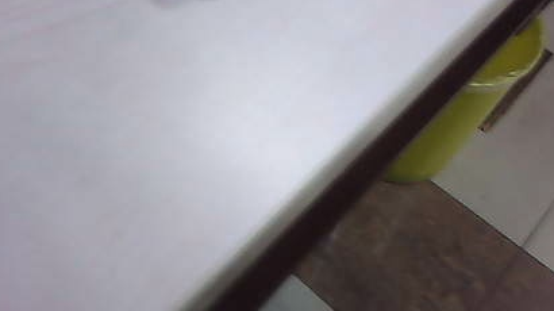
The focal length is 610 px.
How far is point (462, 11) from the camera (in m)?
0.22
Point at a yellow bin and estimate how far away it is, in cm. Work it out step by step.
Pixel: (451, 127)
Opposite edges: (402, 181), (542, 31)
Apparent size = sqrt((542 - 402)^2 + (181 - 31)^2) = 205 px
Physical size ≈ 32.2 cm
Distance from the camera = focal length * physical size / apparent size = 610 * 32.2 / 205 = 95.8 cm
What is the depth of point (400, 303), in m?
0.93
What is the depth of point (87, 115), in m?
0.18
